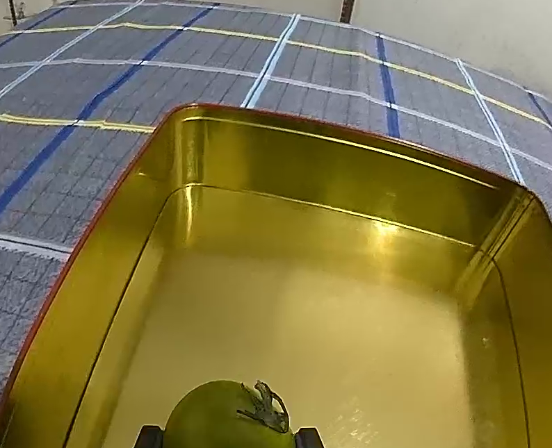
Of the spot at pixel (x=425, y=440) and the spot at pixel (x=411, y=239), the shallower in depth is the spot at pixel (x=425, y=440).
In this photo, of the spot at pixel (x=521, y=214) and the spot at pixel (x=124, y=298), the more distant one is the spot at pixel (x=521, y=214).
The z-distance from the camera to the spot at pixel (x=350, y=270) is 18.8 centimetres.
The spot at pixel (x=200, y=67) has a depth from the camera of 33.9 centimetres.
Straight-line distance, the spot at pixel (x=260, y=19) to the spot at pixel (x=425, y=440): 47.0 centimetres.
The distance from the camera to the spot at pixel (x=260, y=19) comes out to 47.0 centimetres.
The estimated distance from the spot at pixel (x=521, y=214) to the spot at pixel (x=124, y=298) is 18.6 centimetres.
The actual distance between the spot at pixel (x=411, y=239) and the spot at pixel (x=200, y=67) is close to 22.9 centimetres.
